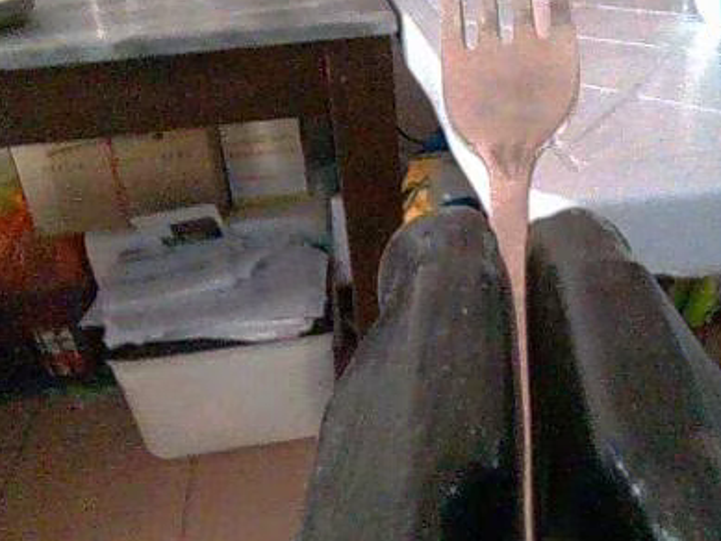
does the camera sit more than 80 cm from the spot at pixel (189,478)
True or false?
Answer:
True.
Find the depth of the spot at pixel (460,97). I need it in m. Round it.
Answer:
0.12 m.
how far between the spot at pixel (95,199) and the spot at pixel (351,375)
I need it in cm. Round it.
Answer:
124 cm.
